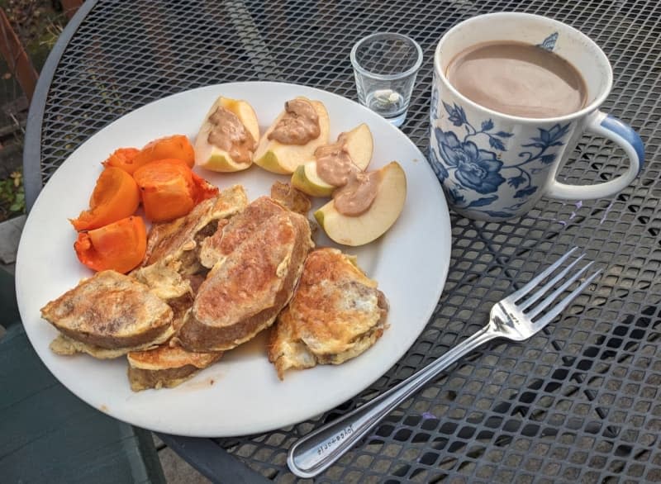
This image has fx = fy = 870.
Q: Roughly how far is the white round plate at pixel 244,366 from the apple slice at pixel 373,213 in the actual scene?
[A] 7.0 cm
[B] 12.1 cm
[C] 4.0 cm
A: B
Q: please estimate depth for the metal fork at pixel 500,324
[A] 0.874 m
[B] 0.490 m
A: B
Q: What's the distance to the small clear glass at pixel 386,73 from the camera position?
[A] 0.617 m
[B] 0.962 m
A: A
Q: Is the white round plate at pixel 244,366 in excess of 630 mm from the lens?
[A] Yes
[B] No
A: B
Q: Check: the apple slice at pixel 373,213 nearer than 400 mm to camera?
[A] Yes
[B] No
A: B
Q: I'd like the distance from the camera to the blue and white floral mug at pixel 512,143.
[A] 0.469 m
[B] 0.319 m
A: A
